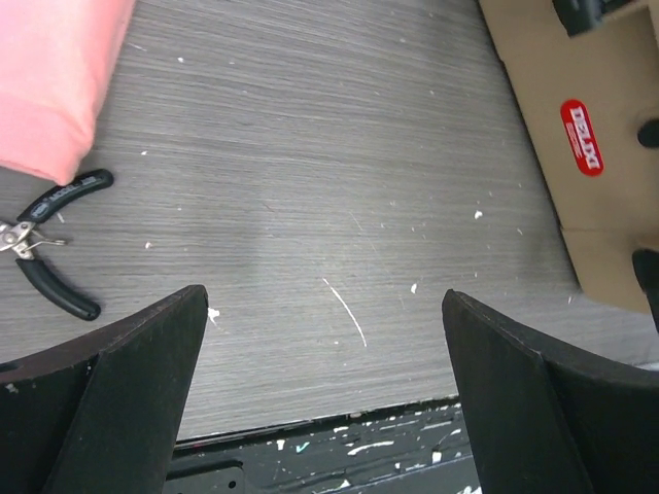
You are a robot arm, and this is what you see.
**Imagine walking toward the camera from a point far beyond both objects along its line of sight. Which would you reach second, the dark tool handle at x=35, y=270 or the red label at x=584, y=146?**
the dark tool handle

**To bring the dark tool handle at x=35, y=270 into the middle of the view after focusing on the red label at x=584, y=146, should I tell the operator to pan left or right?**
left

**Were the two exactly the same model, which would appear bigger in this gripper's view, the dark tool handle at x=35, y=270 or the red label at x=584, y=146?**
the dark tool handle

**Where should a text box go to avoid covering the dark tool handle at x=35, y=270, left or right?**
right

**Which of the red label at x=584, y=146 or the dark tool handle at x=35, y=270 survives longer if the picture is cropped downward from its top?**
the dark tool handle

